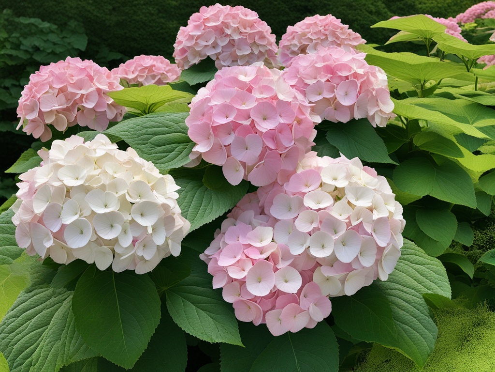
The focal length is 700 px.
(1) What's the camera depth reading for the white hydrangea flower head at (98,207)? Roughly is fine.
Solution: roughly 65 cm
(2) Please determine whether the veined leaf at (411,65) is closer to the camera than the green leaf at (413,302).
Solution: no
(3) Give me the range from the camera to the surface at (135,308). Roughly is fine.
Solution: roughly 67 cm
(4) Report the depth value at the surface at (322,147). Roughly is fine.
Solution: roughly 85 cm
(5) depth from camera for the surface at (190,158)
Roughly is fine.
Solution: roughly 76 cm
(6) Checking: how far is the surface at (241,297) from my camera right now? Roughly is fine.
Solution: roughly 69 cm
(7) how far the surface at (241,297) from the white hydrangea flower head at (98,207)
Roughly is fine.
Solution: roughly 16 cm
